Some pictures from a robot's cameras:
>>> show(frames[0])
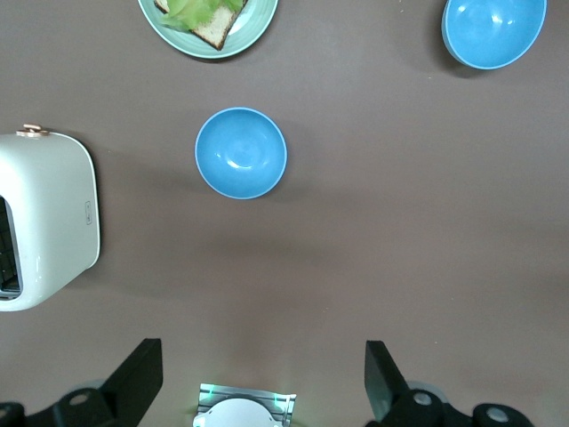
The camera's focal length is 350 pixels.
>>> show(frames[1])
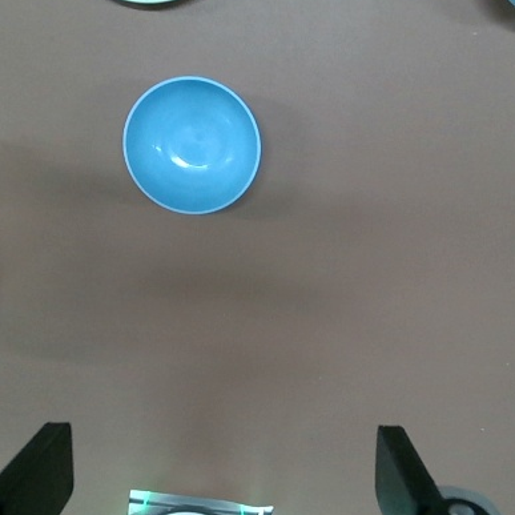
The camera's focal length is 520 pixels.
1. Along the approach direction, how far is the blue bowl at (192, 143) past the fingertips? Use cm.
The approach-axis offset between the TCP and the blue bowl at (192, 143) is 39.7 cm.
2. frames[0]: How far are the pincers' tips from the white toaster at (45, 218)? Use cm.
The distance from the fingertips to the white toaster at (45, 218) is 41.5 cm.
